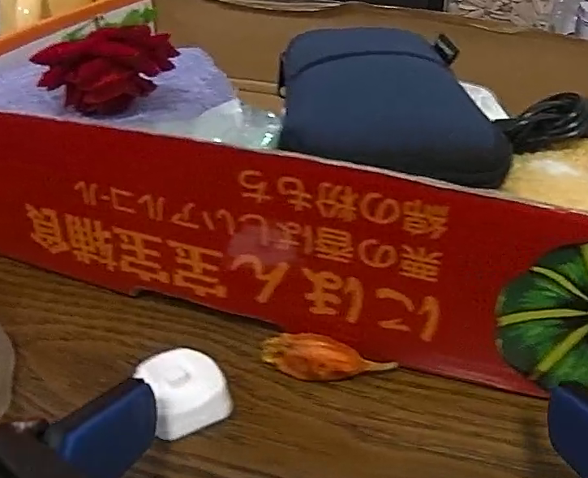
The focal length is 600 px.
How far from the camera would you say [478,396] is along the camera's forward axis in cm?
18.0

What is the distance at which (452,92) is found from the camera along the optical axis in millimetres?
193

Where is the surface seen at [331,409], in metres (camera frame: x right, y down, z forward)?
(0.011, 0.052, 0.178)

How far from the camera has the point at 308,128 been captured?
0.18 metres

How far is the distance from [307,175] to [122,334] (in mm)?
92

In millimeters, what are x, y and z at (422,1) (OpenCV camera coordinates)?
(117, -225, 529)

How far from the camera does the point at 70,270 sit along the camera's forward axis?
8.76 inches

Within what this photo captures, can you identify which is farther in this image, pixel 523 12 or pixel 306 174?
pixel 523 12

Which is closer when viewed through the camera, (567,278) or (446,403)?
(567,278)

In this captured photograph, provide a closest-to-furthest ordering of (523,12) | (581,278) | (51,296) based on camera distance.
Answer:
(581,278), (51,296), (523,12)

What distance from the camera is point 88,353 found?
195 mm

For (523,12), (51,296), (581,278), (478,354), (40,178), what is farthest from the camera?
(523,12)

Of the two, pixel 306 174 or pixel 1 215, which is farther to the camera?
pixel 1 215

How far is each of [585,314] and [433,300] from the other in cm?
4.4

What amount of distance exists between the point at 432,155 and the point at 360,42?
8.8 cm

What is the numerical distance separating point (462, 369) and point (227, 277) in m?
0.08

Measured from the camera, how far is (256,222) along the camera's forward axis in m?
0.18

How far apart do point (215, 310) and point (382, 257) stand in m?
0.07

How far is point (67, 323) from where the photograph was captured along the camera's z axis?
20.8 cm

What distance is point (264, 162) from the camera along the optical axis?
163 mm

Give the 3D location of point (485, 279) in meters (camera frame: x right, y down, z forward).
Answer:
(0.052, 0.011, 0.159)

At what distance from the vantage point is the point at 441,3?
546mm

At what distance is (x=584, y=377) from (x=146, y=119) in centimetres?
19.4
